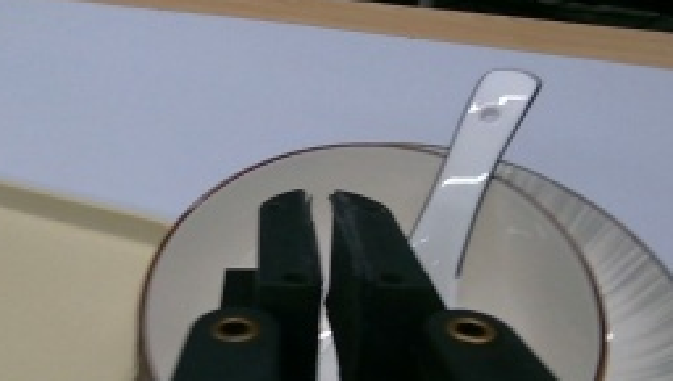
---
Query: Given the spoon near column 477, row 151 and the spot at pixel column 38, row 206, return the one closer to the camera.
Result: spoon near column 477, row 151
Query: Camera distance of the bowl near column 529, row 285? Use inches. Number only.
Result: 6.4
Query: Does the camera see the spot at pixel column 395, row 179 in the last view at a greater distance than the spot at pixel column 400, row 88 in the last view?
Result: no
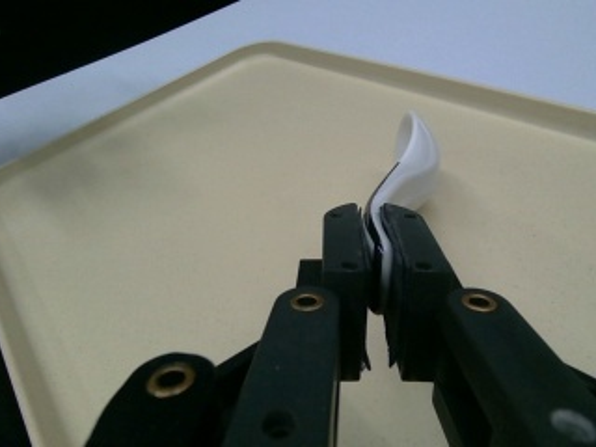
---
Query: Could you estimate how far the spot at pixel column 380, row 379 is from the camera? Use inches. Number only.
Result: 5.3
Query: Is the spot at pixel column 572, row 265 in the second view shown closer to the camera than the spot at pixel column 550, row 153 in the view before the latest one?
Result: yes
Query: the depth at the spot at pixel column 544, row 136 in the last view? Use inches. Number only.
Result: 7.9
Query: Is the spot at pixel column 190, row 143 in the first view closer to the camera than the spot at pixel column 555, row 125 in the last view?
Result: no
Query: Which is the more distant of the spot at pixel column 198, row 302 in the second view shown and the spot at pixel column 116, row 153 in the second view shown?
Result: spot at pixel column 116, row 153 in the second view shown
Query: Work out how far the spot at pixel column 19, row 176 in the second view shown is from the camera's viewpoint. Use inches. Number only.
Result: 11.9
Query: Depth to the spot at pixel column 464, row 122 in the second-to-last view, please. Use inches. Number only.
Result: 7.2
